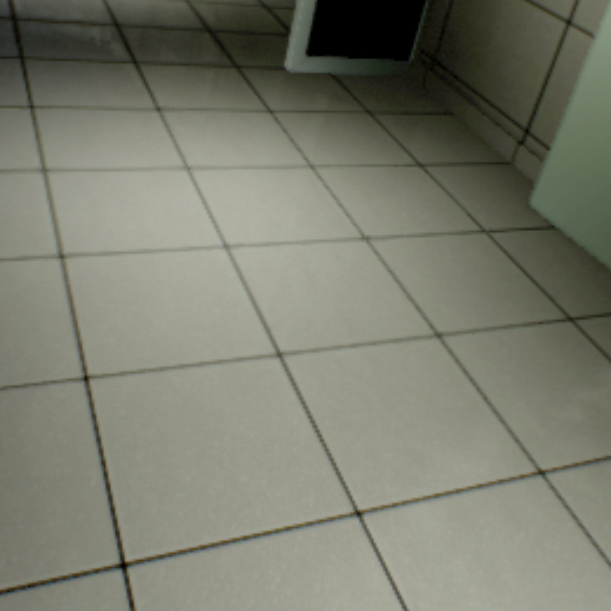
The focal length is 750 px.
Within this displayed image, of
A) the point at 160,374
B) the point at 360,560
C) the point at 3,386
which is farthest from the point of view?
the point at 160,374

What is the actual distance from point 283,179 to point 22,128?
3.23ft

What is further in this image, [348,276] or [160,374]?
[348,276]

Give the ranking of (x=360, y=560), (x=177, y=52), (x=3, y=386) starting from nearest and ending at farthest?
1. (x=360, y=560)
2. (x=3, y=386)
3. (x=177, y=52)

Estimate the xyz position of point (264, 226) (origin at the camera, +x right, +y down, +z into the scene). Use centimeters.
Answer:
(-14, -28, 250)

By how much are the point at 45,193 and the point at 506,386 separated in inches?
60.5

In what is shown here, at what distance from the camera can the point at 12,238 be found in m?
2.19

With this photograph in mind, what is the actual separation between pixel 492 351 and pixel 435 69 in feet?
6.77

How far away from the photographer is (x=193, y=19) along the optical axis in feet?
13.2

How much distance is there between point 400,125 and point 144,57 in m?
1.26

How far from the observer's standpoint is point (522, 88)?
3206mm

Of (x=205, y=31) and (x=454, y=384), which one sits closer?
(x=454, y=384)

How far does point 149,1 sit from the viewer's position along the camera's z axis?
13.6ft

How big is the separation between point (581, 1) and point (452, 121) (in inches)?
34.2

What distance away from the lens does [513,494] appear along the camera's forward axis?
5.96 ft

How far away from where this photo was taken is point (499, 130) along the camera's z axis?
335 centimetres

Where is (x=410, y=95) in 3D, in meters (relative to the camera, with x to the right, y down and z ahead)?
(0.53, -1.09, 3.74)

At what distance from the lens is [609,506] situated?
1.85m

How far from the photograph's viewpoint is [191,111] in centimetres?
309

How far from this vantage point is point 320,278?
234cm

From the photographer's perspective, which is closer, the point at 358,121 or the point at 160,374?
the point at 160,374

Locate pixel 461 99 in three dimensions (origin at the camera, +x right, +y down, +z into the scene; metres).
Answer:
(0.76, -1.02, 3.57)

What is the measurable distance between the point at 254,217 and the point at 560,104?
1409 millimetres
